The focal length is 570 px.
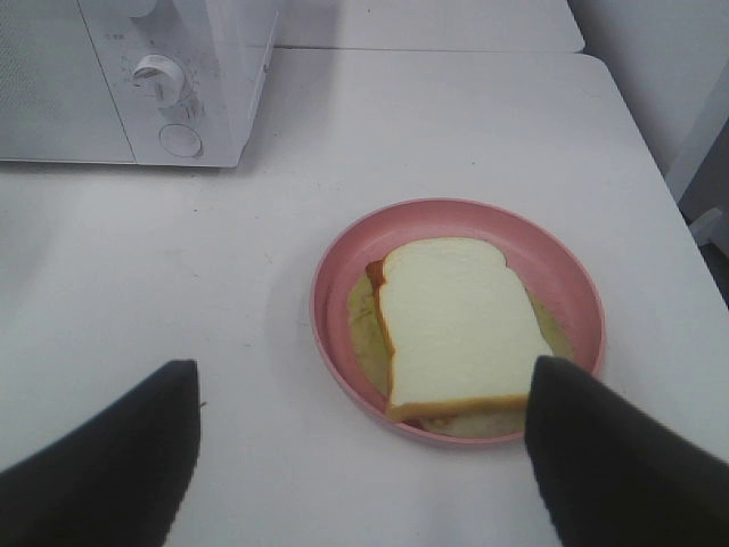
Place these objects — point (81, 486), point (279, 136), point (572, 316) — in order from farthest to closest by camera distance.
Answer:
point (279, 136)
point (572, 316)
point (81, 486)

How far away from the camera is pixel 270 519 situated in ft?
1.100

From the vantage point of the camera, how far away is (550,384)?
0.356 ft

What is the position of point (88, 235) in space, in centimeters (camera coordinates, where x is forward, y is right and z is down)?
(48.7, -23.5, -1.4)

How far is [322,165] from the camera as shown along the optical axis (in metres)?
0.550

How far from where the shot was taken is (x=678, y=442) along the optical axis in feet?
0.278

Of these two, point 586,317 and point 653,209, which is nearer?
point 586,317

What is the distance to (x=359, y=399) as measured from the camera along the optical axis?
1.172 ft

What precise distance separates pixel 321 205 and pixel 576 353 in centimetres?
24.6

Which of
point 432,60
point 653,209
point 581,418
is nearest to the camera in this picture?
point 581,418

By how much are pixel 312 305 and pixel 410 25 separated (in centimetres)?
48.0

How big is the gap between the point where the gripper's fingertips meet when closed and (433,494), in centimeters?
25.5

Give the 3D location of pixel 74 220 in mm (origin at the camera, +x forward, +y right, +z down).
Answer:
(499, -252, -27)

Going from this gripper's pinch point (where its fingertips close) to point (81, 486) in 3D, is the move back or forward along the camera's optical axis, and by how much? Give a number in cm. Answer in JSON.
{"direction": "back", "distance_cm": 4.8}

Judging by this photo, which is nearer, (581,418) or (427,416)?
(581,418)

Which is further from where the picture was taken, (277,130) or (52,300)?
(277,130)

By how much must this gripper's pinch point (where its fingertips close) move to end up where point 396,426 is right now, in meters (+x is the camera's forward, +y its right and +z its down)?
(0.228, 0.020, 0.076)

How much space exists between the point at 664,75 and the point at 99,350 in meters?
0.585

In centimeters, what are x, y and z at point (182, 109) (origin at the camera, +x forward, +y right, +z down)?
(47.6, -15.1, -11.8)

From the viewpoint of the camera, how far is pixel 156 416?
95mm

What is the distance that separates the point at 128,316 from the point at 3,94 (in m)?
0.219

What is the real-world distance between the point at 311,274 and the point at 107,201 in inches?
8.12

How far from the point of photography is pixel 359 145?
0.571 m

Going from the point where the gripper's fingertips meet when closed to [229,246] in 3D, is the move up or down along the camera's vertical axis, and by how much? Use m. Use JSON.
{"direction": "up", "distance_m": 0.035}

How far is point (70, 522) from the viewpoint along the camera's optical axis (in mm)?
68

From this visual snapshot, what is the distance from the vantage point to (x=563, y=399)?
104 mm

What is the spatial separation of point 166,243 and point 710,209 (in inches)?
46.47
